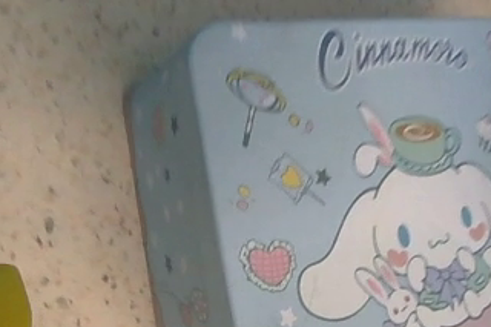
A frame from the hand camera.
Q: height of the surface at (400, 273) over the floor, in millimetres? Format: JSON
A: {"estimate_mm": 75}
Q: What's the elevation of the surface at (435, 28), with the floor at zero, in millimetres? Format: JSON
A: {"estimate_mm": 76}
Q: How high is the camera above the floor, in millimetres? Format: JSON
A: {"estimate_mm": 243}
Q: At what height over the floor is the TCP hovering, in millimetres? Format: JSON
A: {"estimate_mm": 161}
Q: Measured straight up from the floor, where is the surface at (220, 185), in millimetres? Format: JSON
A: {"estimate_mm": 75}
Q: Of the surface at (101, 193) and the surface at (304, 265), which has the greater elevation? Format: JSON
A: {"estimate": "surface at (304, 265)"}
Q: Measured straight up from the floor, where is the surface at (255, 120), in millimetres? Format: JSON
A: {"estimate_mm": 76}
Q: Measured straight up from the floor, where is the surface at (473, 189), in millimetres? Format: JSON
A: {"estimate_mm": 75}
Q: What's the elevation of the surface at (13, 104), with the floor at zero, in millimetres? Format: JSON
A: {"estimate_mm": 0}
